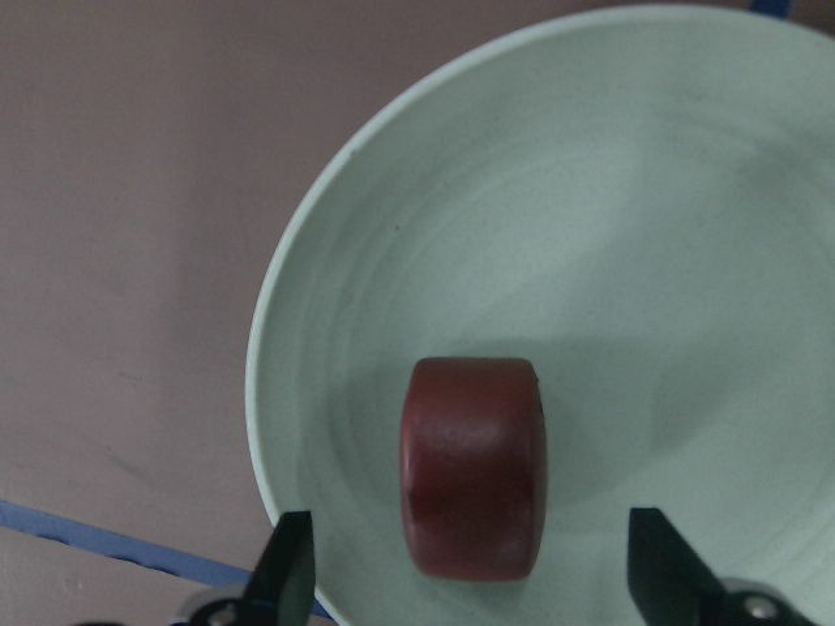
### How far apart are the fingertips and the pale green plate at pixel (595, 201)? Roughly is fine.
10 cm

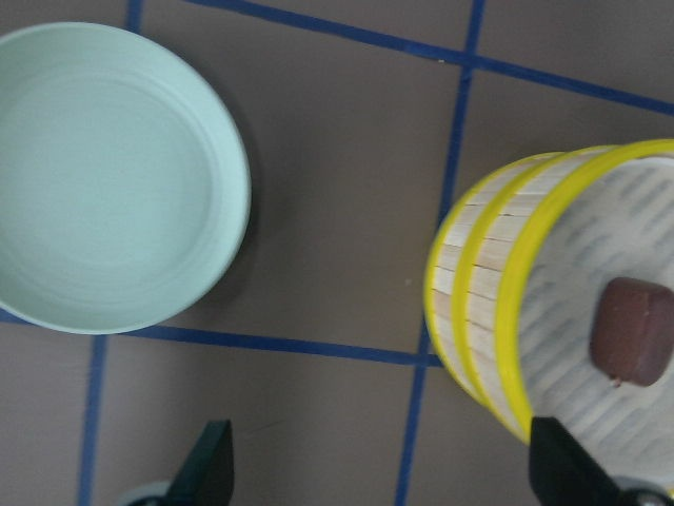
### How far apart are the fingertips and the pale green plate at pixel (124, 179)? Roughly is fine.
27 cm

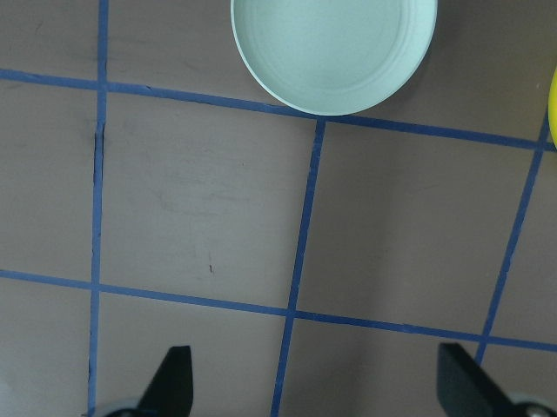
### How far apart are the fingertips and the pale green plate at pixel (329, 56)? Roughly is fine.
34 cm

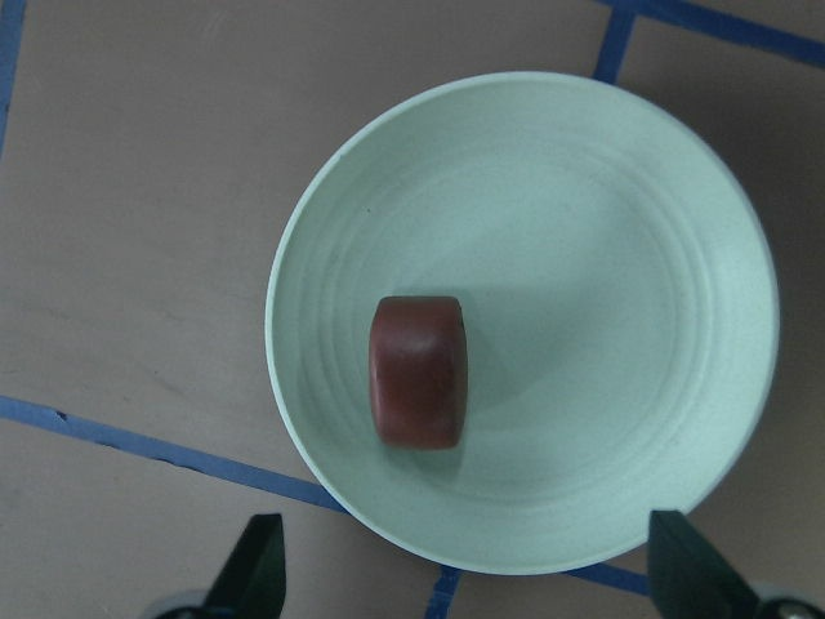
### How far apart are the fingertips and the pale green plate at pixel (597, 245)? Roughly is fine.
14 cm

